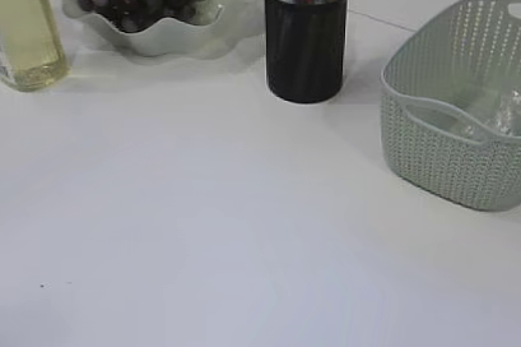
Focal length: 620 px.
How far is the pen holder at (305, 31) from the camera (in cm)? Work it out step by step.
Real size ≈ 9.9 cm
Opposite edges: (306, 4), (309, 102)
Size in the image = √((309 - 306)² + (102 - 4)²) = 98 px
Distance from the camera = focal length · real size / size in the image = 620 · 9.9 / 98 = 62.6 cm
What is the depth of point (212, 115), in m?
0.622
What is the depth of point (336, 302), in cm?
46.9
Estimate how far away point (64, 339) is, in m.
0.440
